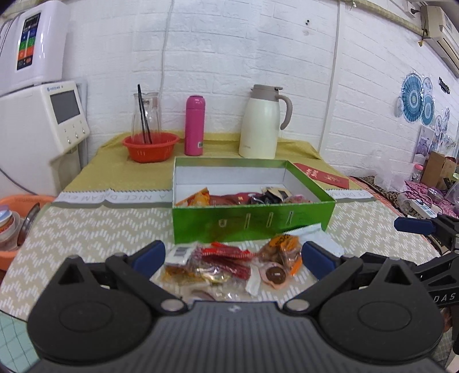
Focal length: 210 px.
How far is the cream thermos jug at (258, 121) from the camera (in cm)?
71.3
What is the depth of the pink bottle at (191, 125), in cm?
66.2
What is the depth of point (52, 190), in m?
0.481
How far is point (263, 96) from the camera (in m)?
0.644
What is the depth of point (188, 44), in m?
0.594
